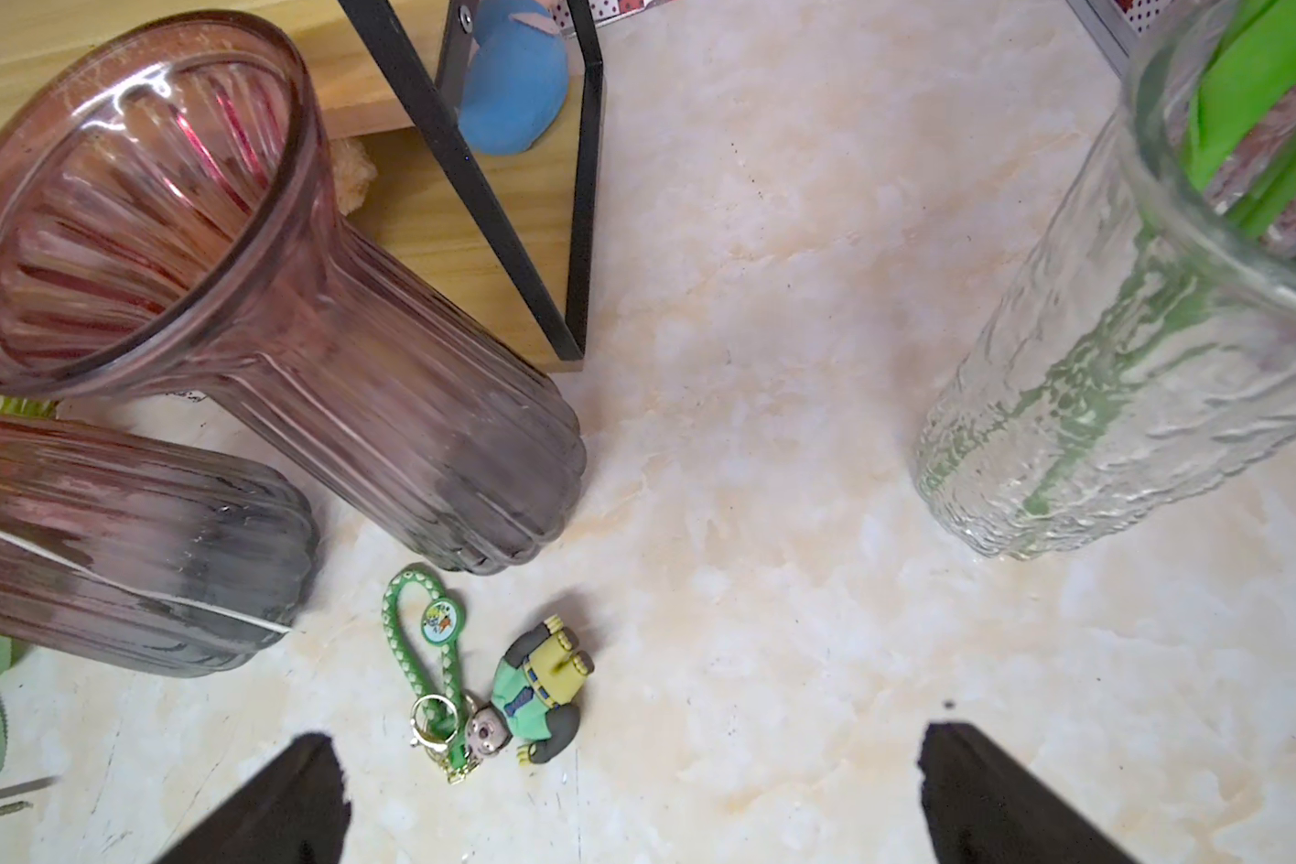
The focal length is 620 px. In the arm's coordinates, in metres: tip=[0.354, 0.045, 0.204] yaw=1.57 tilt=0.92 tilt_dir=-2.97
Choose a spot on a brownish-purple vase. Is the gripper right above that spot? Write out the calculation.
Brownish-purple vase: at (390, 401)
Going straight down, the gripper lands at: (725, 753)
Error right in the image ~ -0.087 m
Error up in the image ~ 0.093 m
Image right, in the arm's axes = (cos(yaw), sin(yaw)) = (cos(1.57), sin(1.57)) = (0.001, 1.000)
Image up, in the arm's axes = (-sin(yaw), cos(yaw)) = (-1.000, 0.001)
Move = error right * image right + error up * image up = -0.087 * (0.001, 1.000) + 0.093 * (-1.000, 0.001) = (-0.093, -0.087) m
Target = tip + move = (0.354, 0.045) + (-0.093, -0.087) = (0.261, -0.042) m
Length of the move = sqrt((-0.093)**2 + (-0.087)**2) = 0.127 m
Lined up (within 0.02 m)? 0.127 >= 0.02, so no
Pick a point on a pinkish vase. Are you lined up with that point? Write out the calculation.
Pinkish vase: at (124, 515)
Going straight down, the gripper lands at: (725, 753)
Error right in the image ~ -0.221 m
Error up in the image ~ 0.077 m
Image right, in the arm's axes = (cos(yaw), sin(yaw)) = (cos(1.57), sin(1.57)) = (0.001, 1.000)
Image up, in the arm's axes = (-sin(yaw), cos(yaw)) = (-1.000, 0.001)
Move = error right * image right + error up * image up = -0.221 * (0.001, 1.000) + 0.077 * (-1.000, 0.001) = (-0.077, -0.221) m
Target = tip + move = (0.354, 0.045) + (-0.077, -0.221) = (0.277, -0.176) m
Length of the move = sqrt((-0.077)**2 + (-0.221)**2) = 0.234 m
Lined up (within 0.02 m)? 0.234 >= 0.02, so no
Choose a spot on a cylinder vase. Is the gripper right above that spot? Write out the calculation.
Cylinder vase: at (1104, 383)
Going straight down, the gripper lands at: (725, 753)
Error right in the image ~ 0.105 m
Error up in the image ~ 0.077 m
Image right, in the arm's axes = (cos(yaw), sin(yaw)) = (cos(1.57), sin(1.57)) = (0.001, 1.000)
Image up, in the arm's axes = (-sin(yaw), cos(yaw)) = (-1.000, 0.001)
Move = error right * image right + error up * image up = 0.105 * (0.001, 1.000) + 0.077 * (-1.000, 0.001) = (-0.077, 0.105) m
Target = tip + move = (0.354, 0.045) + (-0.077, 0.105) = (0.277, 0.150) m
Length of the move = sqrt((-0.077)**2 + 0.105**2) = 0.130 m
Lined up (within 0.02 m)? 0.130 >= 0.02, so no
